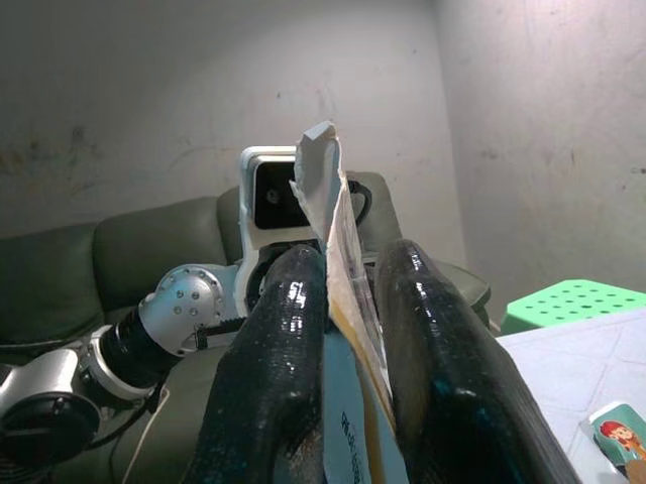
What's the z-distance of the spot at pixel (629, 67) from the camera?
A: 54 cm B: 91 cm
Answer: B
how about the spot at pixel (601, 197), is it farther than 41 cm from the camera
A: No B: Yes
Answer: B
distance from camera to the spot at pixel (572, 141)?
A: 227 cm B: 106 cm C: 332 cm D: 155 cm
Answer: B
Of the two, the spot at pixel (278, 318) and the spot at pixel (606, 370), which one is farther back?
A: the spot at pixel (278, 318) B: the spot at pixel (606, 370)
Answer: B
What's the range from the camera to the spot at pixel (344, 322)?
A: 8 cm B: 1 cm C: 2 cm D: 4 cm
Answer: A
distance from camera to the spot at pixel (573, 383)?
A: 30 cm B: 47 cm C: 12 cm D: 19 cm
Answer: B
